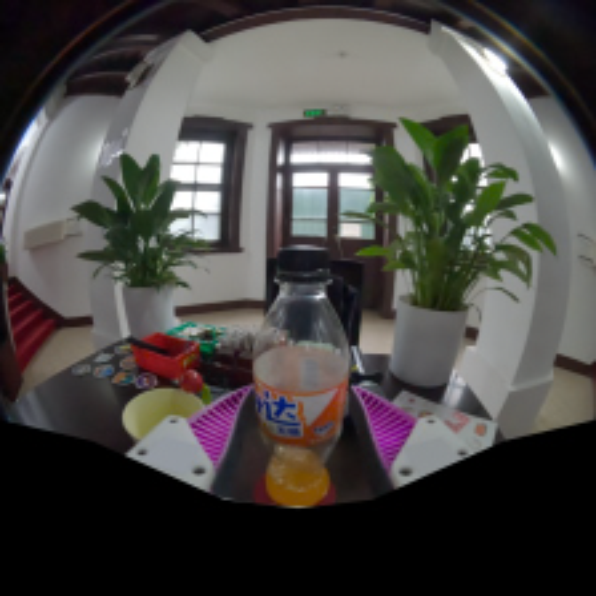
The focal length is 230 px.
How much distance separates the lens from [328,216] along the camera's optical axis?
340.3cm

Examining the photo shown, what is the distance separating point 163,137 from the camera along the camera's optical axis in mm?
1063

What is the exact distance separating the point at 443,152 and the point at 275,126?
3.534 metres

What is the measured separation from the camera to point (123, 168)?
41.1cm

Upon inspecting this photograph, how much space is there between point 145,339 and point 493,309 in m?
1.462

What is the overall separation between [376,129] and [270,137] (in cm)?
163.5

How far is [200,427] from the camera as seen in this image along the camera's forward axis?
0.088m

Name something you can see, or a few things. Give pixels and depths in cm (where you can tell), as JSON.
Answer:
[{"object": "white pot", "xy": [429, 339], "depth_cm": 37.1}, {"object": "dark table", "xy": [81, 405]}, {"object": "clear plastic bottle", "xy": [301, 373]}, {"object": "yellow-green bowl", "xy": [158, 411], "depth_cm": 20.5}]

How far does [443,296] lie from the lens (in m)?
0.394

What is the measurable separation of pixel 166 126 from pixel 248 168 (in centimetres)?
223.6

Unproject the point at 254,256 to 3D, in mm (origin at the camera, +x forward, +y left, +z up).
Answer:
(3409, 681, 599)

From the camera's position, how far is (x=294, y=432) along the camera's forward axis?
110mm

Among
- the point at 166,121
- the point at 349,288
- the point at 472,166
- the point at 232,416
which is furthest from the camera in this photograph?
the point at 166,121

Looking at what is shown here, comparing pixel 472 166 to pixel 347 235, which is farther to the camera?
pixel 347 235

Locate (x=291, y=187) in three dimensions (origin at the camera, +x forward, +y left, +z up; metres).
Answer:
(3.401, 0.130, 1.728)

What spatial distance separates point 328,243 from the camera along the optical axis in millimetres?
3489

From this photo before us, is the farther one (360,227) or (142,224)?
(360,227)

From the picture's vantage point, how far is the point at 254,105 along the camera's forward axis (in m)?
2.651
